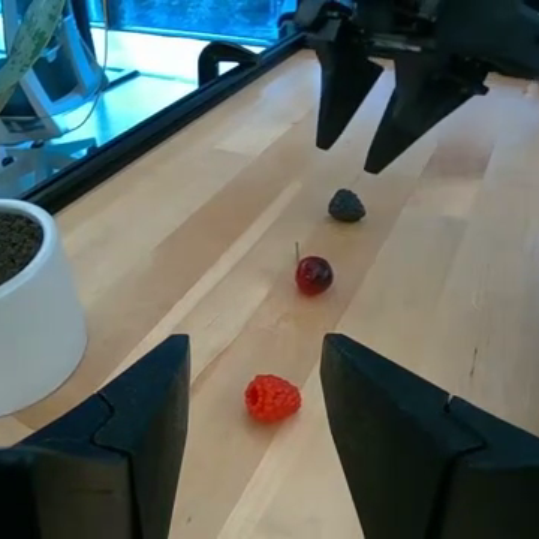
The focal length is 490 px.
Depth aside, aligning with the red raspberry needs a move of 1.8 centimetres to the right and 7.8 centimetres down.
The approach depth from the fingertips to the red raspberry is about 10.0 centimetres.
